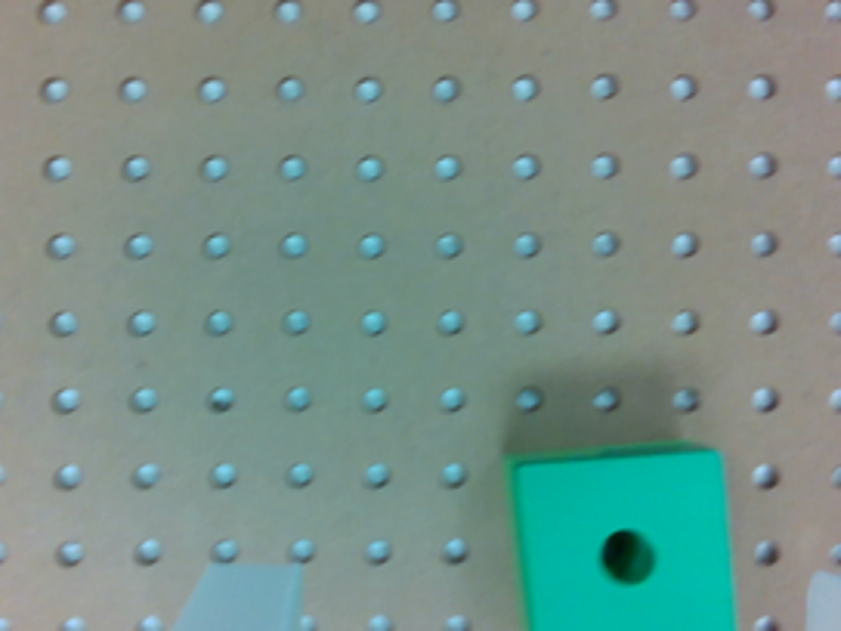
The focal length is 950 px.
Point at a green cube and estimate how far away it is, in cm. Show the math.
Position in the image: (623, 527)
Opposite edges: (519, 561), (729, 543)
Apparent span = √((729 − 519)² + (561 − 543)²) = 211 px
Actual span ≈ 7.8 cm
Distance = focal length × actual span / apparent span = 950 × 7.8 / 211 = 35.1 cm
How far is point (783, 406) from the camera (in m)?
0.394
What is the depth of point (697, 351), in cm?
39.3
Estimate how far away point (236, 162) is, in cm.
39.0
